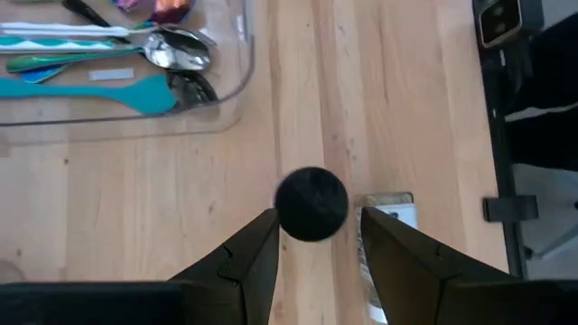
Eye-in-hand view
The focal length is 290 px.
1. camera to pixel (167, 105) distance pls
roughly 0.262 metres
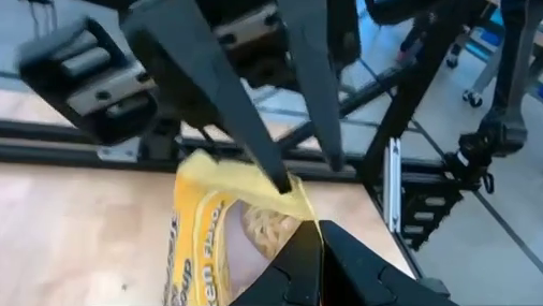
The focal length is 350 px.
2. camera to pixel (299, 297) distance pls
roughly 0.059 metres
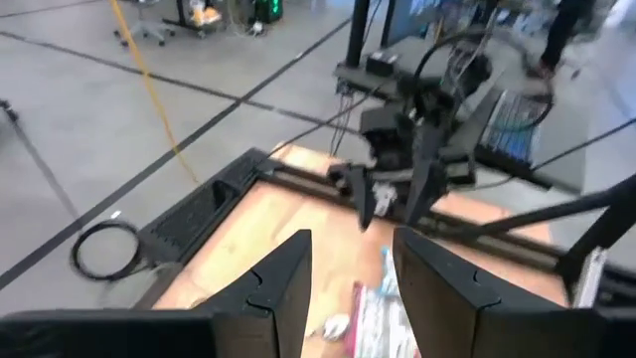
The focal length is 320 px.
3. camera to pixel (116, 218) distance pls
roughly 1.711 metres
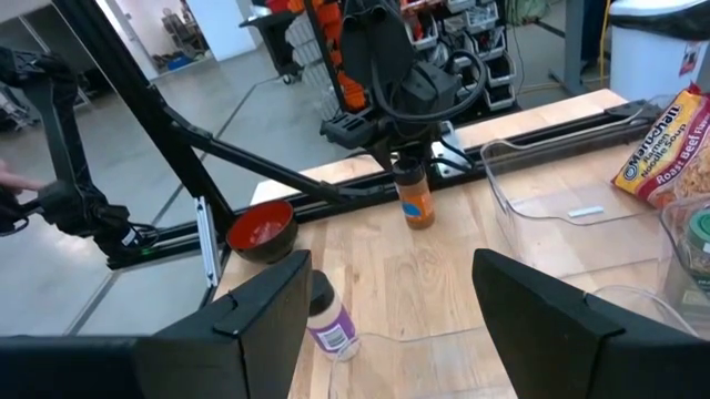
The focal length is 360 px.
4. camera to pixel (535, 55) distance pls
roughly 2.924 metres
